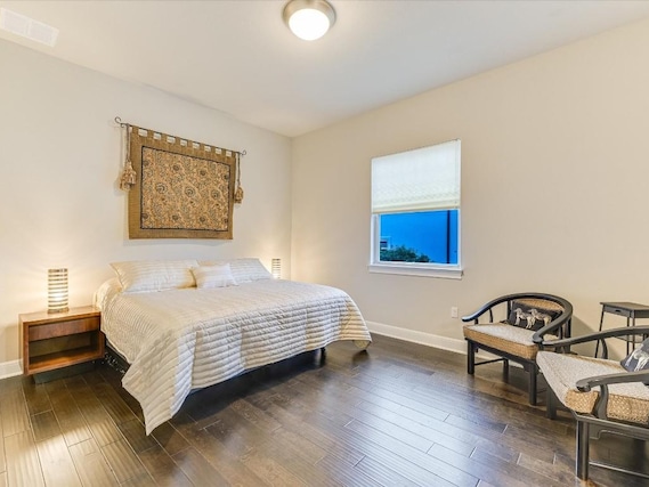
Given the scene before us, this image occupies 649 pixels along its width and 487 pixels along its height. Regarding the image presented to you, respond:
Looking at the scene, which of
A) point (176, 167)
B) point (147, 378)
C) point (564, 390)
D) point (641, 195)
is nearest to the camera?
point (564, 390)

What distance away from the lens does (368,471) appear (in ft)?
5.31

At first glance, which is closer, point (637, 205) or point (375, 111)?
point (637, 205)

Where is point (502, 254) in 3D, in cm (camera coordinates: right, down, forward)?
(175, 11, 307)

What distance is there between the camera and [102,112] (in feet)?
10.5

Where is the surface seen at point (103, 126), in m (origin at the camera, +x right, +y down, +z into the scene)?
(-2.28, -1.21, 3.20)

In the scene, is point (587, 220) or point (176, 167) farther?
point (176, 167)

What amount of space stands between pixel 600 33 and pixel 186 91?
3973 mm

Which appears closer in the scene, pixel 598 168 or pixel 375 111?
pixel 598 168

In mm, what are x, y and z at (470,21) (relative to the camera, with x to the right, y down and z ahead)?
(1123, -1711, 2401)

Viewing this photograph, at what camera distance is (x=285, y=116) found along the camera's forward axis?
14.0ft

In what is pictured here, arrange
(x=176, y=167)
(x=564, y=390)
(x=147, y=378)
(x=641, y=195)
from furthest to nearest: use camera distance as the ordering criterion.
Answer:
(x=176, y=167) → (x=641, y=195) → (x=147, y=378) → (x=564, y=390)

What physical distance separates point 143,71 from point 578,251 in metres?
4.42

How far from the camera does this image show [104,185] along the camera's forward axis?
10.6 ft

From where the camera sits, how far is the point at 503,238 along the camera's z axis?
3.06m

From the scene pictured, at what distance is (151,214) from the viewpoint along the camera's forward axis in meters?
3.52

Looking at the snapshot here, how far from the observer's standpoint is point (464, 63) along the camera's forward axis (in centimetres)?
298

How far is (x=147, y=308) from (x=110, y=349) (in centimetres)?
91

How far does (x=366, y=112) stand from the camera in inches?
161

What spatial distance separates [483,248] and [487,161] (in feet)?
2.88

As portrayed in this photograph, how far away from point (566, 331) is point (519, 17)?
2.46 meters

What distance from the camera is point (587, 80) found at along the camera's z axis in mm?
2618

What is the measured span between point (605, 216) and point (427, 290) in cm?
169
